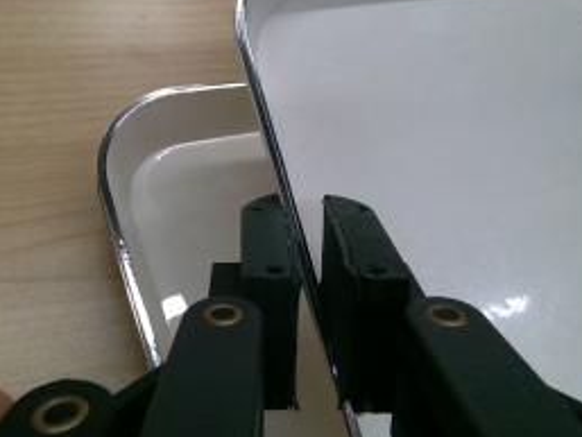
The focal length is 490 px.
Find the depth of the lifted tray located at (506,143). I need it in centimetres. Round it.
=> 17 cm
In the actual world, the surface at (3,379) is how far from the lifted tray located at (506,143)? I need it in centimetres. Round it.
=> 16 cm
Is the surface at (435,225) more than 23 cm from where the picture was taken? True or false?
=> False
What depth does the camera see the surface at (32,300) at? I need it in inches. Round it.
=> 5 in
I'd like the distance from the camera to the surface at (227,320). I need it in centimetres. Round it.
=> 7 cm
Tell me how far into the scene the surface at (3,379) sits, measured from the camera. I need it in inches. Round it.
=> 5 in
